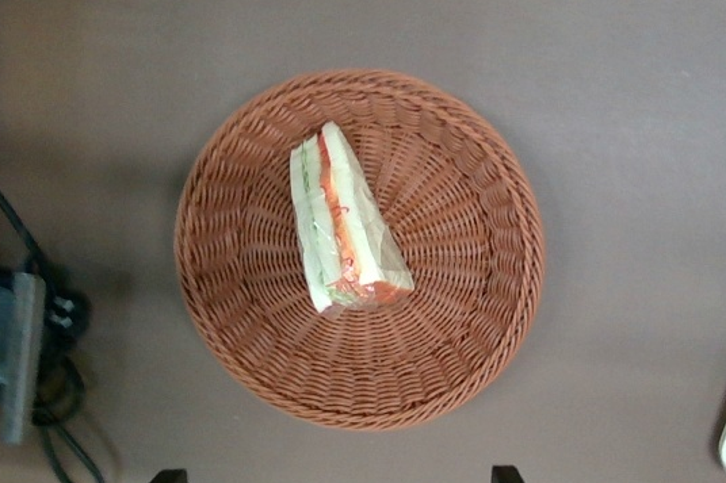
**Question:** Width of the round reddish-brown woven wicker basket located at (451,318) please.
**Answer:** It's about 29.1 centimetres across.

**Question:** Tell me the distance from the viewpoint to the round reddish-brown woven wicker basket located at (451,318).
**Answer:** 46.9 centimetres from the camera.

